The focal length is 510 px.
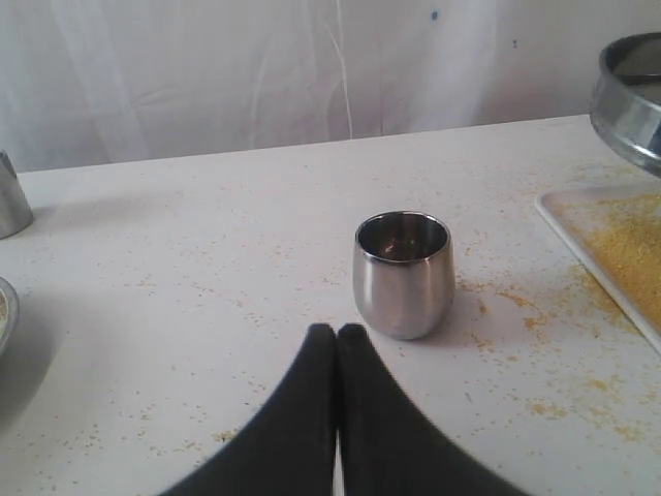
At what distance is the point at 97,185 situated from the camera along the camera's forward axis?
2.189 feet

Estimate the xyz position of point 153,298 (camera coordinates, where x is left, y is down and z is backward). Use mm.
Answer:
(150, 62, -437)

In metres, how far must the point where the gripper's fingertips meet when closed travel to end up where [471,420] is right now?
0.22

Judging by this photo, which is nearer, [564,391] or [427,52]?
[564,391]

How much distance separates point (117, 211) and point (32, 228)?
0.290 ft

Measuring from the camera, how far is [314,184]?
1.999 ft

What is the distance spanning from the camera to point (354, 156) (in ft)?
2.22

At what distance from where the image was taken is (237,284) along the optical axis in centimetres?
44.3

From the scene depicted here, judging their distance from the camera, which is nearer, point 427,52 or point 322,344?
point 322,344

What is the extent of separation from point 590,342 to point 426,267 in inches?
5.14

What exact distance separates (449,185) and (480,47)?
10.66 inches

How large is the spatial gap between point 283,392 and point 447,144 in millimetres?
639

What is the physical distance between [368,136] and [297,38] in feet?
0.60

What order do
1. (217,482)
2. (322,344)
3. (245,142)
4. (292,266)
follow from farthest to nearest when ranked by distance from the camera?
1. (245,142)
2. (292,266)
3. (322,344)
4. (217,482)

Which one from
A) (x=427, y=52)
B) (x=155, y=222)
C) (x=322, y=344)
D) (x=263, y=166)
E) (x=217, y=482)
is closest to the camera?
(x=217, y=482)

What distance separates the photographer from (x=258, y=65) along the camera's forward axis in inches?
29.19

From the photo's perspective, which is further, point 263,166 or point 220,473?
point 263,166

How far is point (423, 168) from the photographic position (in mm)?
621

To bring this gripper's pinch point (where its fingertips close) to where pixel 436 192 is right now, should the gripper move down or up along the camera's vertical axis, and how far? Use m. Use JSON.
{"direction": "up", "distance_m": 0.068}

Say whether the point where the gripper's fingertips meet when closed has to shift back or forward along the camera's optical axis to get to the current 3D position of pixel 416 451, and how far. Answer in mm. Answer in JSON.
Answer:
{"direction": "back", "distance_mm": 51}

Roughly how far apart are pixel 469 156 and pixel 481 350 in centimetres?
34.7

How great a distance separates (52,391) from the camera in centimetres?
35.4

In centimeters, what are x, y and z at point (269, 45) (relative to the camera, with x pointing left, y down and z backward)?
(8.6, -25.5, -72.7)

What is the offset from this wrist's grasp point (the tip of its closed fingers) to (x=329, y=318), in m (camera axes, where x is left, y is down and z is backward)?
(0.001, 0.041, -0.276)

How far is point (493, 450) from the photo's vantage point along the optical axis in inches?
11.40

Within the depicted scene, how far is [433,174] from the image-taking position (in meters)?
0.61

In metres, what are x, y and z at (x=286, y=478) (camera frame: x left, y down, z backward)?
(0.005, 0.030, -0.062)
